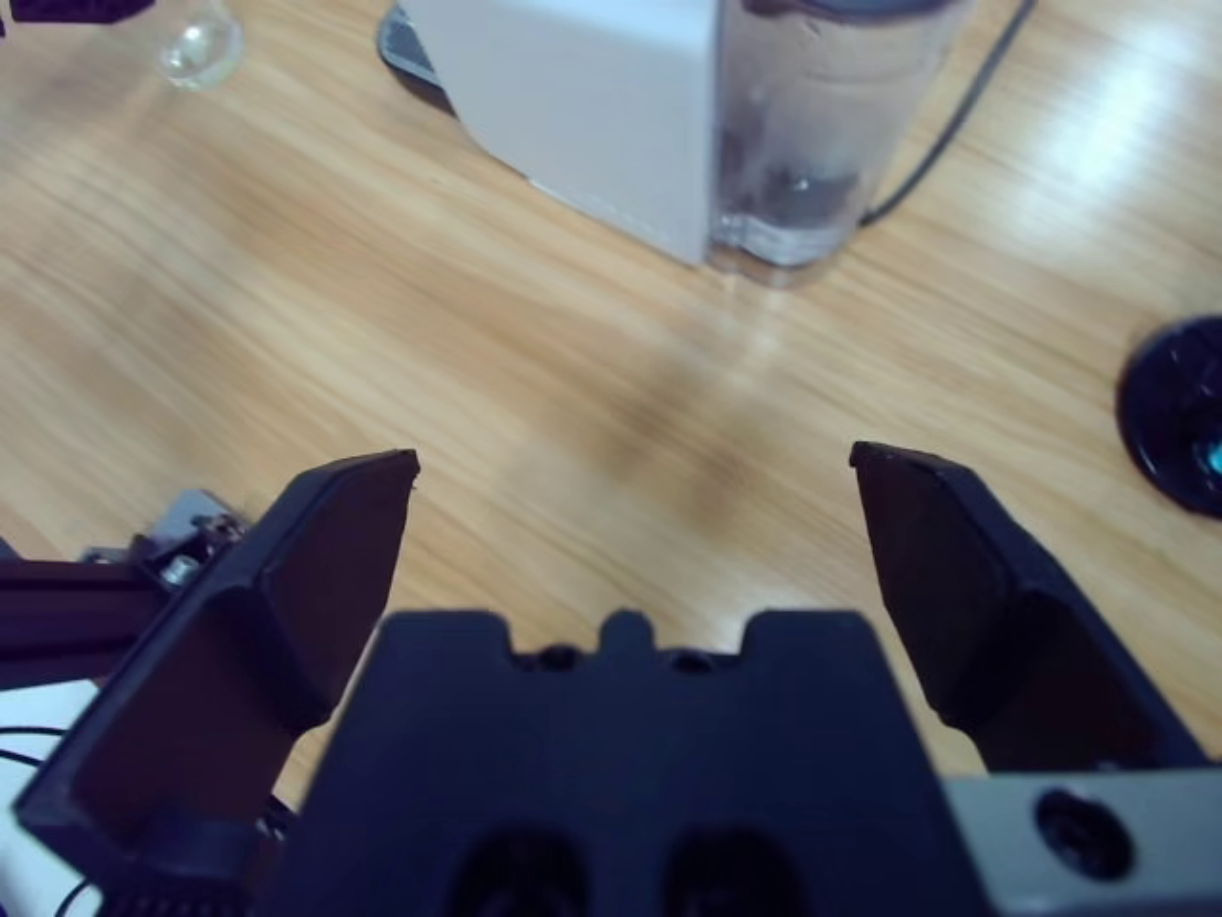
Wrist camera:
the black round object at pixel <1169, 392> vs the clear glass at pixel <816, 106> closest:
the clear glass
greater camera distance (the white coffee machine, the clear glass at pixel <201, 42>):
the clear glass
